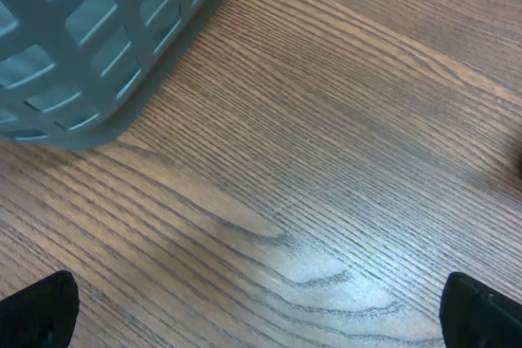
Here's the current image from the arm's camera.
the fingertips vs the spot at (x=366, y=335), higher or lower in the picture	higher
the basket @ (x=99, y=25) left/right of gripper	left
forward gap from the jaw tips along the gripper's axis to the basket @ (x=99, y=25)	0.066 metres
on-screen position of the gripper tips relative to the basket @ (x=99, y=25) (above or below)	below
